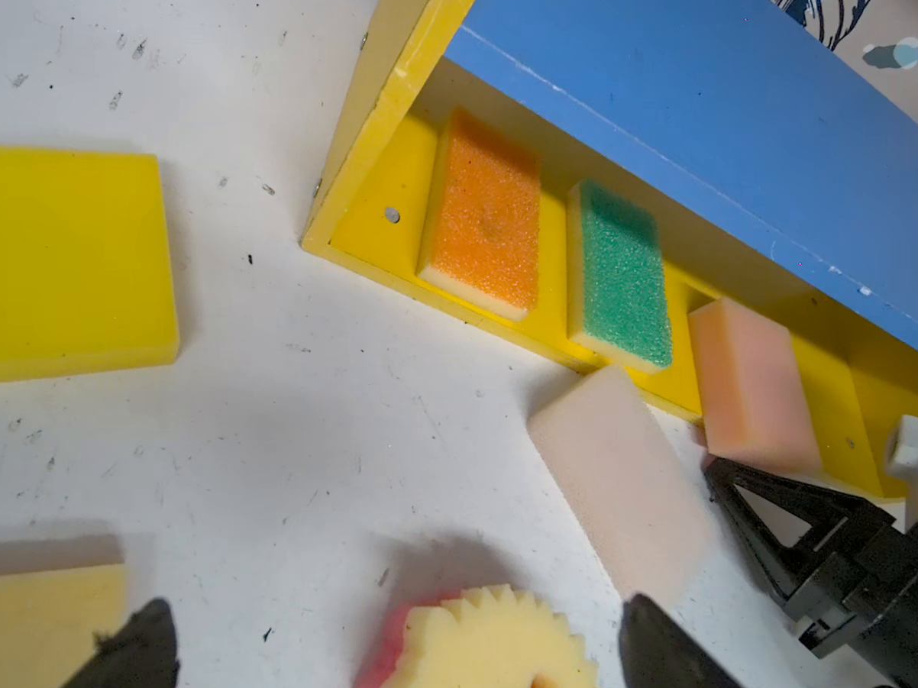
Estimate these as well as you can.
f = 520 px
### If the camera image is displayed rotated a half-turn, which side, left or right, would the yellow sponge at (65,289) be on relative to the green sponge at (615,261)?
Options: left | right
right

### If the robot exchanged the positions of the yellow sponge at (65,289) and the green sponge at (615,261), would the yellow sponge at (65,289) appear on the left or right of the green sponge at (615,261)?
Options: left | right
right

